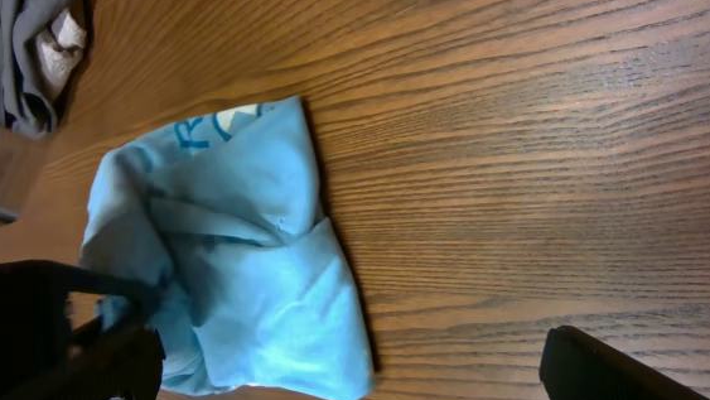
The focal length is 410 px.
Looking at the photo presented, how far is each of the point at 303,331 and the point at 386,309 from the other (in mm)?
56

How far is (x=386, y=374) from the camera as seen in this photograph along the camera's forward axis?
0.271m

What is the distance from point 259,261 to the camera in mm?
268

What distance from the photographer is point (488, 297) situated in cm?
22.3

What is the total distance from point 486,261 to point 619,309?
0.064 metres

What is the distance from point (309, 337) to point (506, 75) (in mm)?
195

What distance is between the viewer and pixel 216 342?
11.45 inches

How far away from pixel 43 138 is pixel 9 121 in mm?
56

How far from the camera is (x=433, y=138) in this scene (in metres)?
0.228

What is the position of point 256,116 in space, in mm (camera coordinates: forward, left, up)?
(279, 67, 57)

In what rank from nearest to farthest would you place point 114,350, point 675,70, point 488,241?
point 114,350, point 675,70, point 488,241

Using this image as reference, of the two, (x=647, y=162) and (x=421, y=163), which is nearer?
(x=647, y=162)

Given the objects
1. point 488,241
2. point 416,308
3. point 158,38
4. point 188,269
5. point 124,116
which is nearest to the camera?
point 488,241

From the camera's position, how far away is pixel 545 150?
0.645ft

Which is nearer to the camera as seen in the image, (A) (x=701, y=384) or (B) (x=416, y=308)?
(A) (x=701, y=384)

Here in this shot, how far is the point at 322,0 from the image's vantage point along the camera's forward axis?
257 millimetres

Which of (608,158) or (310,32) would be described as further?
(310,32)

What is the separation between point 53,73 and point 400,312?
446mm

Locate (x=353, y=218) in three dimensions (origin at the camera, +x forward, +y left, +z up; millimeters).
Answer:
(268, 1, -12)

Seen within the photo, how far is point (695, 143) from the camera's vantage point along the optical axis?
0.164 m

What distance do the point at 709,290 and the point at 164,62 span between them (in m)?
0.405

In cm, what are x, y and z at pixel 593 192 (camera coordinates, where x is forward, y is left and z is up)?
(18.8, -11.0, 0.3)

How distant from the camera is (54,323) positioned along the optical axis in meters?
0.184
